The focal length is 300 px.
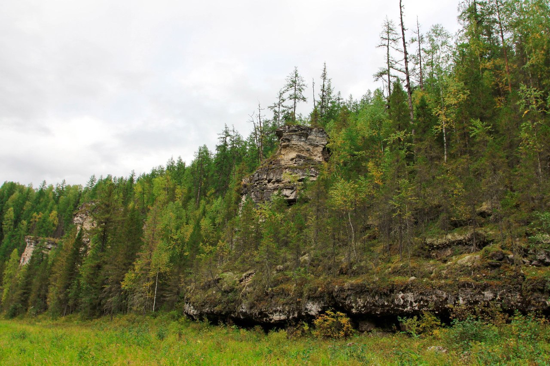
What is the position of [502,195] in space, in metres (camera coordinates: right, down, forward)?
(13.53, 0.77, 17.95)

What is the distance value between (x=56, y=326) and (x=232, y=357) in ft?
109

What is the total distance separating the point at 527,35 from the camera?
30016 mm

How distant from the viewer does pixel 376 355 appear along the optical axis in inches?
444

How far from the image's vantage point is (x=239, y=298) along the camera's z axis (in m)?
27.0

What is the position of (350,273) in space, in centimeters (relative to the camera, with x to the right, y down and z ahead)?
(542, 651, 2156)

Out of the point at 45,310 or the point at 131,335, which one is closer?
the point at 131,335

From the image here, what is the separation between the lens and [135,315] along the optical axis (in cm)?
3594

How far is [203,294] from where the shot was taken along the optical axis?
30734 millimetres

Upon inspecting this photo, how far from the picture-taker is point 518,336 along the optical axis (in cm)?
1158

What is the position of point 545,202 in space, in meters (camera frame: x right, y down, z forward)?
(14.86, 1.06, 16.61)

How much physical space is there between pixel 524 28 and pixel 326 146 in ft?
79.0

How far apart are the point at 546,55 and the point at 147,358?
121ft

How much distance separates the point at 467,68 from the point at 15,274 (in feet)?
308

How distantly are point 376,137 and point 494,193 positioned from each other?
2006 centimetres

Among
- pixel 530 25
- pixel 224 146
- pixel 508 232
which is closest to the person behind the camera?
pixel 508 232

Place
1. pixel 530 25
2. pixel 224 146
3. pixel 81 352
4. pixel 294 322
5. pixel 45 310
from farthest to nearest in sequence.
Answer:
pixel 224 146 → pixel 45 310 → pixel 530 25 → pixel 294 322 → pixel 81 352

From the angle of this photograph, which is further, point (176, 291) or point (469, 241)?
point (176, 291)

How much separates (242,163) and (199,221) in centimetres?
1274

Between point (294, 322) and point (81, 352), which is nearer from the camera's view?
point (81, 352)

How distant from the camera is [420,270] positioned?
1808cm

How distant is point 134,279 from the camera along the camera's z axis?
126 ft

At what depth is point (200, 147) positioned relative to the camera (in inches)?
3014
